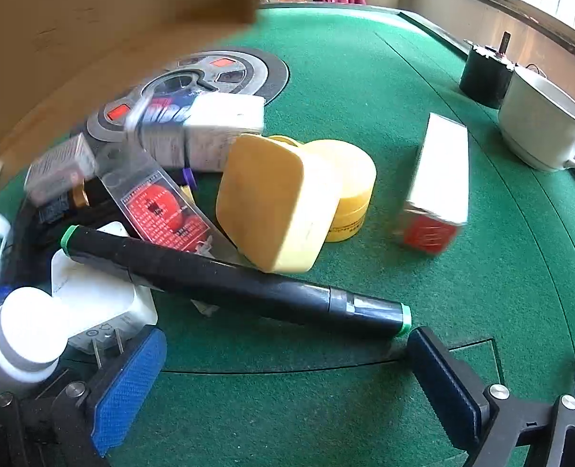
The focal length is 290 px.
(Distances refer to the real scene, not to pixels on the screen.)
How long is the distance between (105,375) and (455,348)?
13.6cm

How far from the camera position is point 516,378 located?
0.306 feet

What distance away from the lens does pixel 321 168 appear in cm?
9.4

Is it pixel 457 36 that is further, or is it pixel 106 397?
pixel 457 36

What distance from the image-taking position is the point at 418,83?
0.820 ft

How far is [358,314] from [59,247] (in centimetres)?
17.1

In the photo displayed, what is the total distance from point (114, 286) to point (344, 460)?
112 millimetres

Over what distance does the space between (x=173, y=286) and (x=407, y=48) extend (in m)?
0.415

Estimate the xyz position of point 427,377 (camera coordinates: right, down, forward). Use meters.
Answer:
(0.050, 0.051, 0.086)

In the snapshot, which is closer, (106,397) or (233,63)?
(106,397)

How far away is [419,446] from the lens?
83 millimetres

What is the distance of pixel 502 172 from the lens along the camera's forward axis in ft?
0.570

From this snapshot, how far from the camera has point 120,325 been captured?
99 millimetres

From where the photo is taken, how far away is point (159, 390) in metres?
0.099

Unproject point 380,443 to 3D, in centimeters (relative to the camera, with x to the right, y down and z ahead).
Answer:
(3.6, 7.9, 8.6)

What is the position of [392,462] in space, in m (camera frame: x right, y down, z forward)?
(0.041, 0.086, 0.081)

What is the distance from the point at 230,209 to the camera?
0.395 ft

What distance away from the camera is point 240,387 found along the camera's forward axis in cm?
10.2

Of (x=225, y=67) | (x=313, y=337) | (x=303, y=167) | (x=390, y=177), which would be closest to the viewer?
(x=303, y=167)

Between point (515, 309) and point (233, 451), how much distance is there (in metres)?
0.148

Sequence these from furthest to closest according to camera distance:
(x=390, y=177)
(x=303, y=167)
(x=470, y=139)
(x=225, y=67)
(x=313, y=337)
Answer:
(x=225, y=67), (x=470, y=139), (x=390, y=177), (x=313, y=337), (x=303, y=167)

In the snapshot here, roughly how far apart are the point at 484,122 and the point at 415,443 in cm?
26.5

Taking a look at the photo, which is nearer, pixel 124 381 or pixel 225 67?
pixel 124 381
